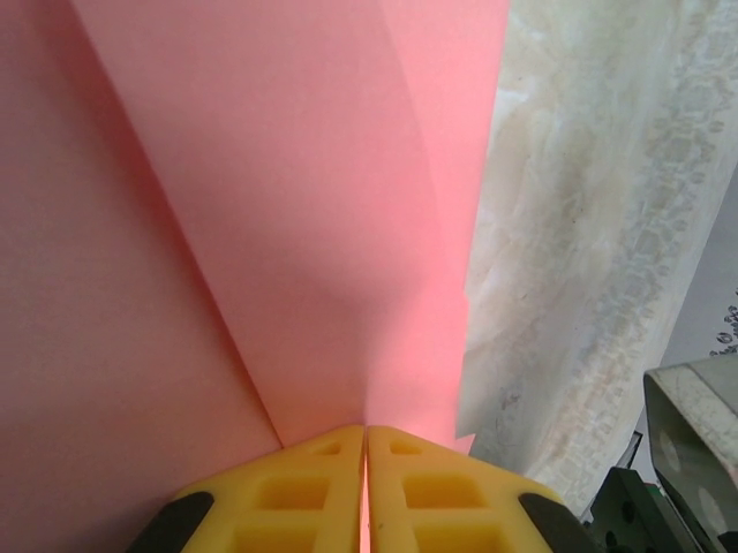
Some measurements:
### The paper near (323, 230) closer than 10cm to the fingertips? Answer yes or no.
yes

